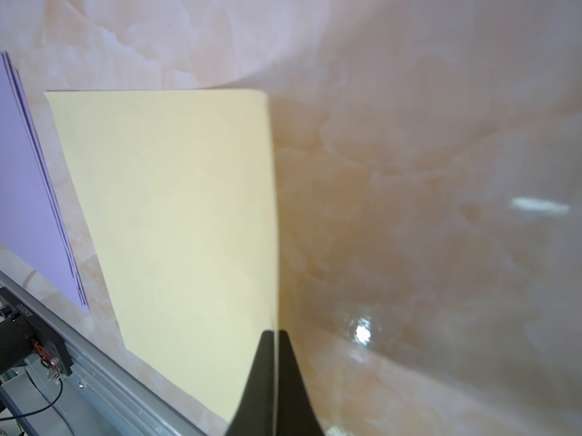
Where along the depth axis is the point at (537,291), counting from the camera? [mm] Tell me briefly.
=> 67 mm.
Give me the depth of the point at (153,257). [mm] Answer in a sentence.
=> Its depth is about 139 mm.
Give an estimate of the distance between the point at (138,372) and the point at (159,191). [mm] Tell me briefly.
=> 195 mm or so.
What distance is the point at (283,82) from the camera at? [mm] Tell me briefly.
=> 74 mm.
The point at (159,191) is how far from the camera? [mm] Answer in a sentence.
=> It's 115 mm away.
